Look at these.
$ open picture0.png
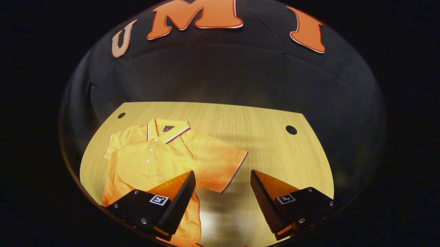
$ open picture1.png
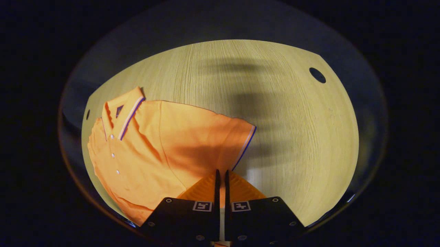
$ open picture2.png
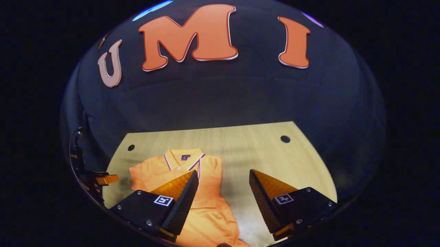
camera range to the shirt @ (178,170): 0.354 m
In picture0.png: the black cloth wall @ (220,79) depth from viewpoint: 0.378 m
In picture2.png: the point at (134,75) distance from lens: 0.298 m
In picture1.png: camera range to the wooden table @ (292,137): 0.135 m
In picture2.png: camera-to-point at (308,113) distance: 0.497 m
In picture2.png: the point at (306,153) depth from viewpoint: 0.369 m
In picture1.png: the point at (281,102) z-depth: 0.147 m
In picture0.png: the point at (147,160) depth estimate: 0.244 m
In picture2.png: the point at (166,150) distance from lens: 0.446 m
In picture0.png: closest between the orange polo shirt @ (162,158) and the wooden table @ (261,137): the orange polo shirt
